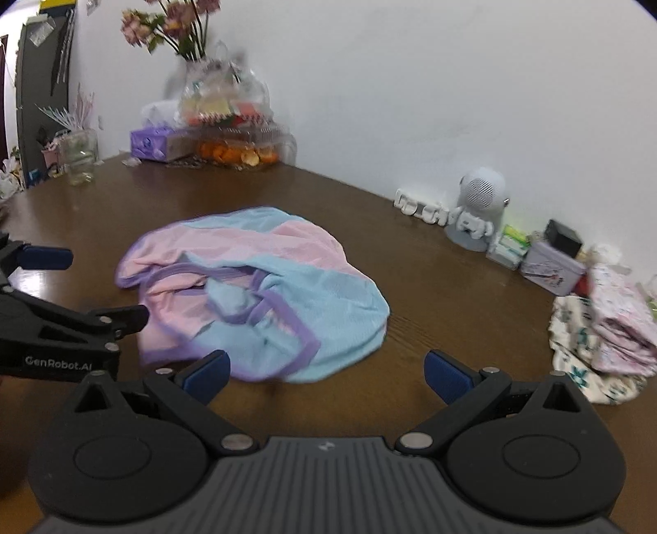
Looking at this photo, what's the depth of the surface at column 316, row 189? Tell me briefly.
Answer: Close to 516 millimetres.
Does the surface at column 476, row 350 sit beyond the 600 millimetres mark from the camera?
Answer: no
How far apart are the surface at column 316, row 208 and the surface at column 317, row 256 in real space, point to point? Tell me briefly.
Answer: The distance is about 202 millimetres.
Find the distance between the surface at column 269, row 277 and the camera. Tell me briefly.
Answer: 239 millimetres, roughly.
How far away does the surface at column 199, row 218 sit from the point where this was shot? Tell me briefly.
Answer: About 355 millimetres.
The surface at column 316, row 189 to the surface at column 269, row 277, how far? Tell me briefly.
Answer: That's roughly 317 millimetres.
